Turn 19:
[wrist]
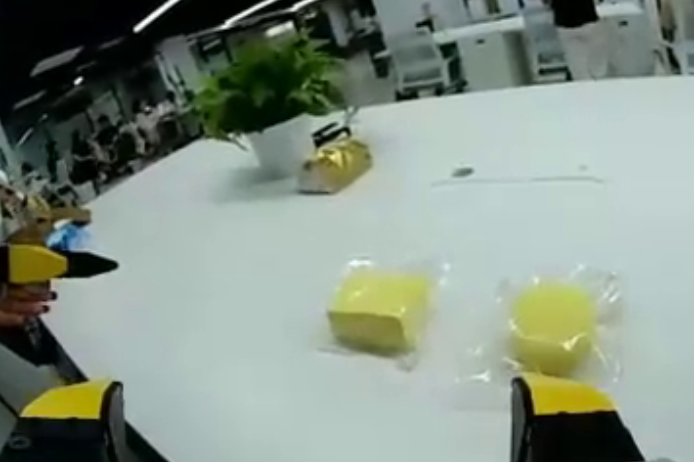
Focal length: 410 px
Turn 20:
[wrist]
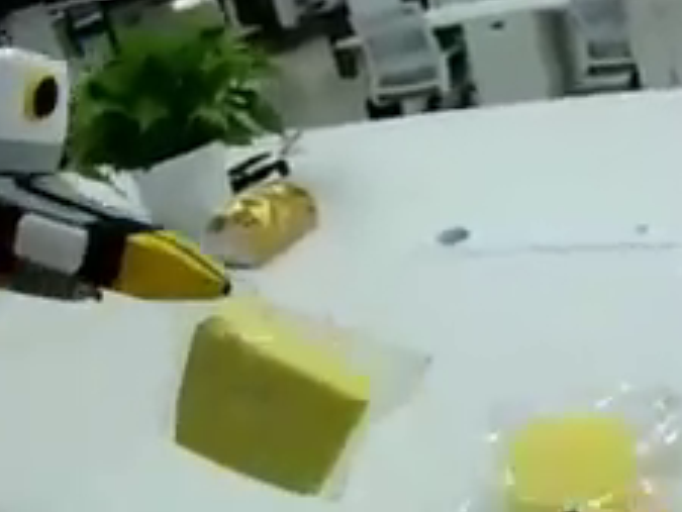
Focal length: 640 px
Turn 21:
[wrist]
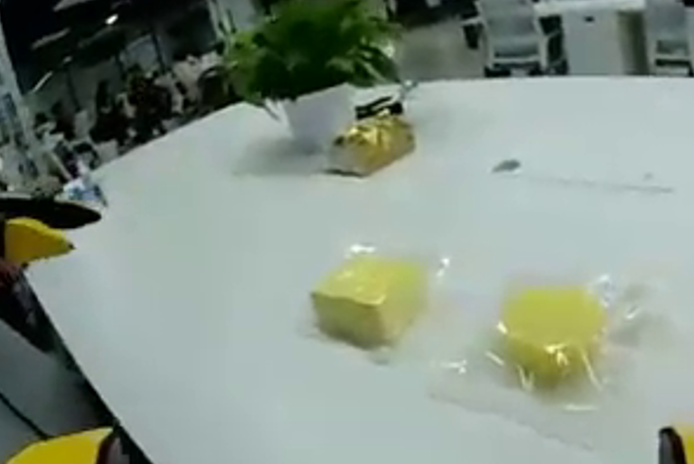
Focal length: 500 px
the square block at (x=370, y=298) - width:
10.3 centimeters
